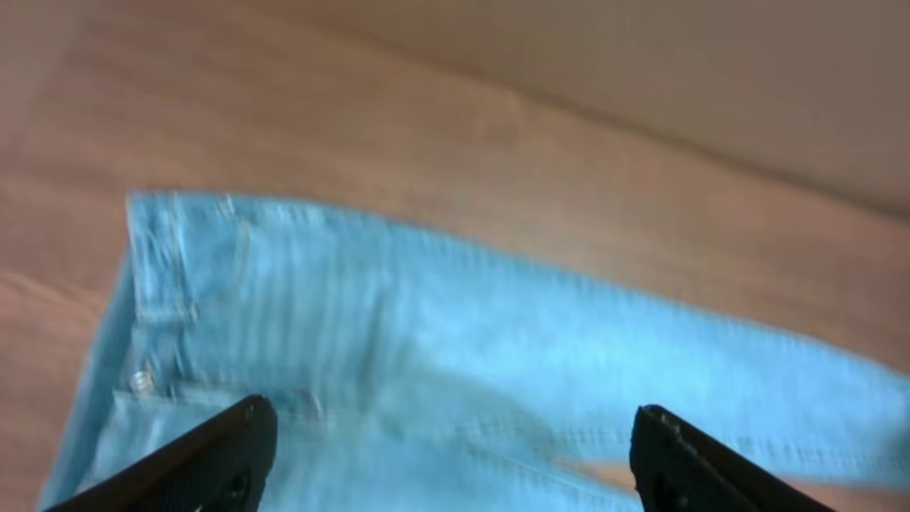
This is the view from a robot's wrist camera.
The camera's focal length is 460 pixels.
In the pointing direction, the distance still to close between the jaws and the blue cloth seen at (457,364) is 0.32m.
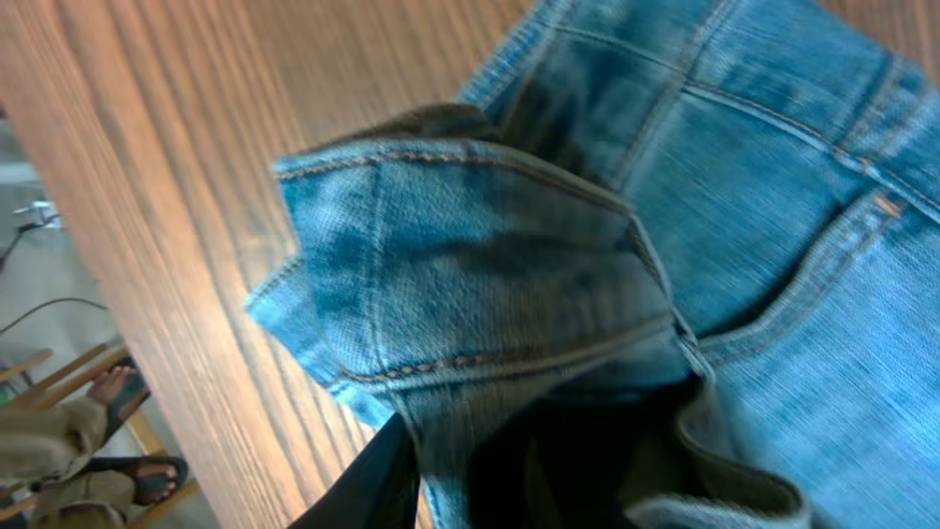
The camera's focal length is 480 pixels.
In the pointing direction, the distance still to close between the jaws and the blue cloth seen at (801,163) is 0.06m.
